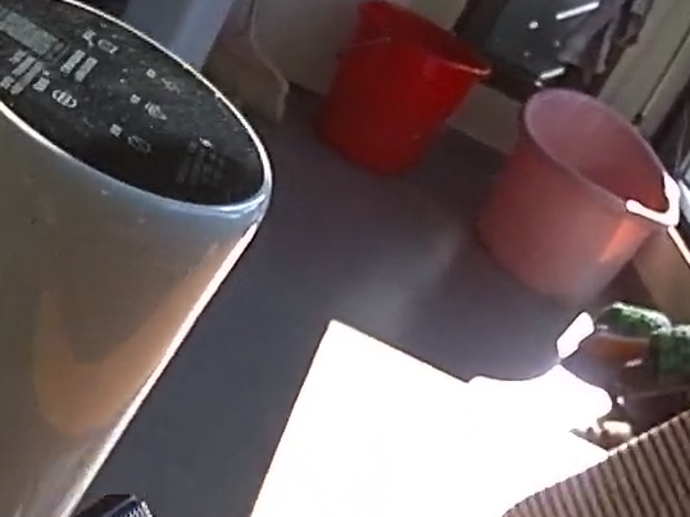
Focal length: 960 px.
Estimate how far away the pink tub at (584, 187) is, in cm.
208.7
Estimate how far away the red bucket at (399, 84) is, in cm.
219.8
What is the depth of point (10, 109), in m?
0.20
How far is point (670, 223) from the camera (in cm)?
208.4
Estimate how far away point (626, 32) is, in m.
2.42
